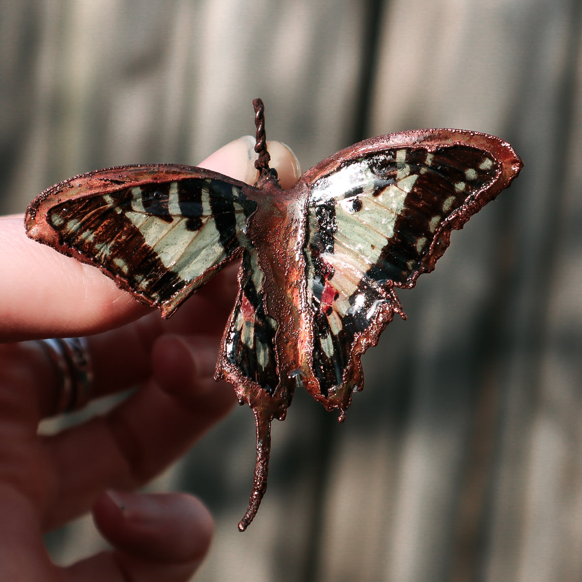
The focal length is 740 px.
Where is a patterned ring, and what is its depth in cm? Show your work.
Position in the image: (70, 371)
Opposite edges: (65, 337), (76, 408)
Apparent span = √((76 - 65)² + (408 - 337)²) = 72 px
Real span ≈ 1.4 cm
Depth = focal length × real span / apparent span = 740 × 1.4 / 72 = 14.4 cm
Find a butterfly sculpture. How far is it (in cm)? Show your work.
Position in the image: (283, 253)
Opposite edges: (28, 235), (507, 186)
Apparent span = √((507 - 28)² + (235 - 186)²) = 481 px
Real span ≈ 6.4 cm
Depth = focal length × real span / apparent span = 740 × 6.4 / 481 = 9.8 cm
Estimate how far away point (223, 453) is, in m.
0.184
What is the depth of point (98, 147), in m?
0.172
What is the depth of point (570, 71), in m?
0.167
